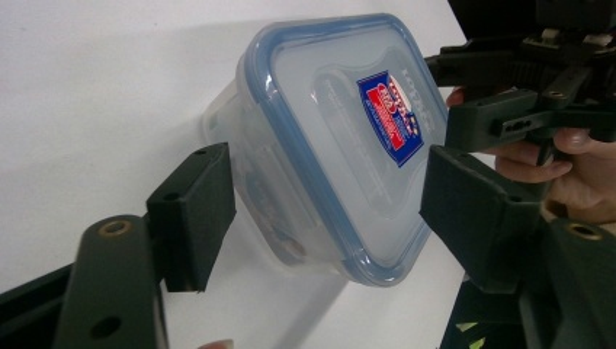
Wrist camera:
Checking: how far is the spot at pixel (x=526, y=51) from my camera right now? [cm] 19.5
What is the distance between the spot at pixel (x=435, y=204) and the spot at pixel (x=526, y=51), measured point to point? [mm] 163
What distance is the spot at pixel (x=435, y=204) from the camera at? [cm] 9.6
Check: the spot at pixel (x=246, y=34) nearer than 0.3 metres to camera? Yes
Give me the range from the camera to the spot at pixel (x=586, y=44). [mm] 177
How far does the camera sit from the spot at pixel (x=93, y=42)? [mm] 107
